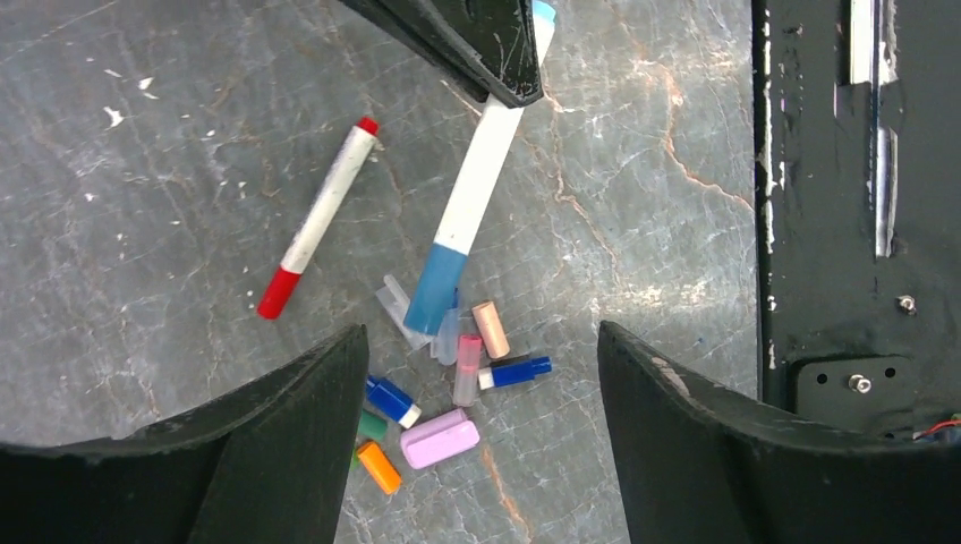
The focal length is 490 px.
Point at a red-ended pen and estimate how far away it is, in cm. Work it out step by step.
Position in the image: (323, 215)
Edges: (265, 319), (371, 119)
Size in pixels = √((371 − 265)² + (319 − 119)²) = 226 px
Actual size ≈ 12.4 cm
Depth = focal length × actual size ÷ size in pixels = 490 × 12.4 ÷ 226 = 26.9 cm
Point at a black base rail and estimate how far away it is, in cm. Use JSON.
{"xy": [850, 228], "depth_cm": 27.8}
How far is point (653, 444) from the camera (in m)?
0.099
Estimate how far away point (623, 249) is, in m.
0.278
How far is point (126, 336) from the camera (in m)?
0.277
